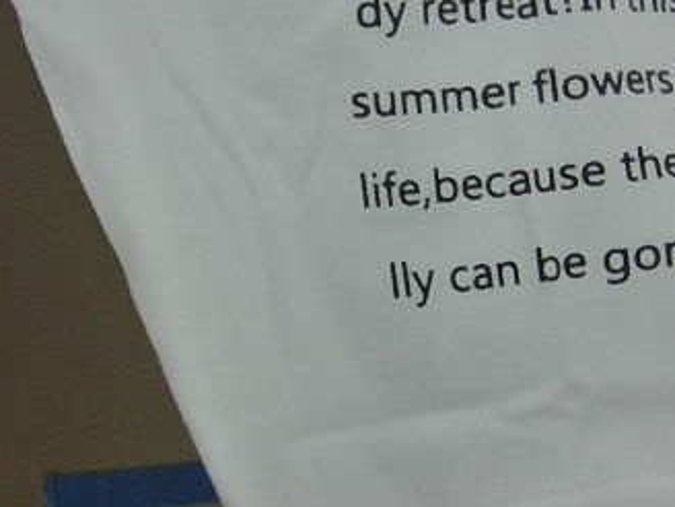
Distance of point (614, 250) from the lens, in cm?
25cm
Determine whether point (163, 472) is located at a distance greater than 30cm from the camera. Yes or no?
No
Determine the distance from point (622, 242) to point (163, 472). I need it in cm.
13cm
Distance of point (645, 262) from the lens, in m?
0.25m
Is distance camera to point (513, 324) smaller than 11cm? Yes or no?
No
